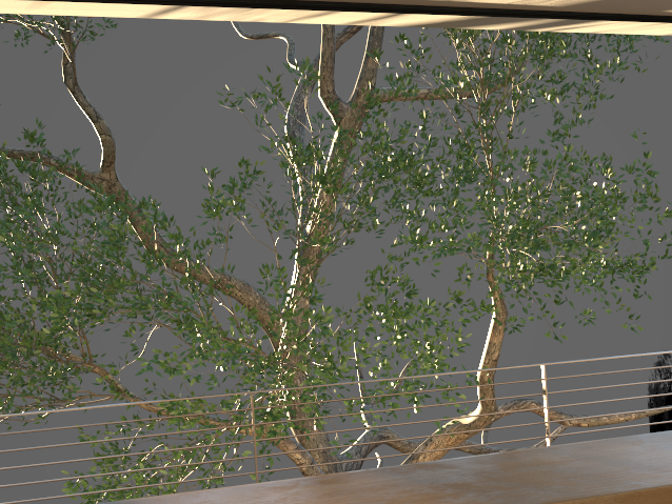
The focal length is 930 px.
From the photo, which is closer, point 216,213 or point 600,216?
point 600,216

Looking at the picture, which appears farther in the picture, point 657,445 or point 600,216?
point 600,216

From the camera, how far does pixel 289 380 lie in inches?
317

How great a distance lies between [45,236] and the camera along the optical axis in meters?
9.76

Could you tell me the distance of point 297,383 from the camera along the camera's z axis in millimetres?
13190

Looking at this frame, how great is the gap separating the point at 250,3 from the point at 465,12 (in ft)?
3.17

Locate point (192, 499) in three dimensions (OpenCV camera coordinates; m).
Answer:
(-0.16, 0.27, 1.05)

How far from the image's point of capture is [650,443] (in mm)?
1122

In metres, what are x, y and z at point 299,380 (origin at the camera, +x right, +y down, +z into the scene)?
(-0.49, 1.80, 13.21)

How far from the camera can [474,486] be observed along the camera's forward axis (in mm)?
963

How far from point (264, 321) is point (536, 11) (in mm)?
9299

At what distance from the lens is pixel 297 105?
50.0ft

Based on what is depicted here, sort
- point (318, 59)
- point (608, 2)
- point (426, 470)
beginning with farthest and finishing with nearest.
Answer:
point (318, 59) > point (608, 2) > point (426, 470)

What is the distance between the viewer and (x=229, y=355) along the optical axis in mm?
7096

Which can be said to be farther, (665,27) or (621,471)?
(665,27)

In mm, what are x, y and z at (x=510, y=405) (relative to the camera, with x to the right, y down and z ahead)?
(2300, 2042, 12124)

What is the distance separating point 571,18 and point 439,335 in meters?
4.41

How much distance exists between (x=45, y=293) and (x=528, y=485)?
993 centimetres

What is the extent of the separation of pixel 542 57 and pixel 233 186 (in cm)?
313

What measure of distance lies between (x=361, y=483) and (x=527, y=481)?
19cm

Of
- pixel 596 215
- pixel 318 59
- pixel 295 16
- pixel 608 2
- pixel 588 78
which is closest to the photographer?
pixel 608 2

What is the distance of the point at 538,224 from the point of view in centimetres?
869

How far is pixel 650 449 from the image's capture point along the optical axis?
3.54 ft
